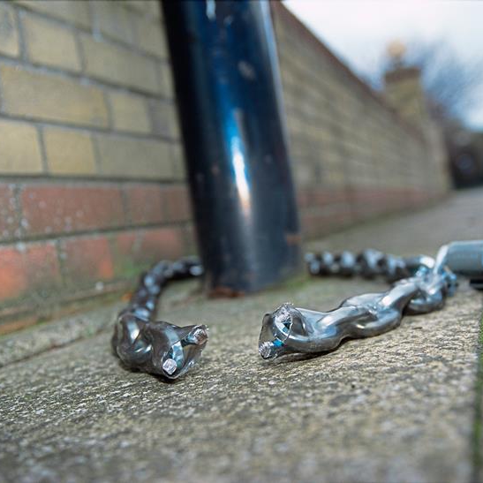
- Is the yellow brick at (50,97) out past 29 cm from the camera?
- yes
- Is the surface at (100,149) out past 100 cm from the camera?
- no
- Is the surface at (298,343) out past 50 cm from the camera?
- no
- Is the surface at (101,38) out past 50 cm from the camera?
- yes
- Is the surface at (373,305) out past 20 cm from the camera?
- yes
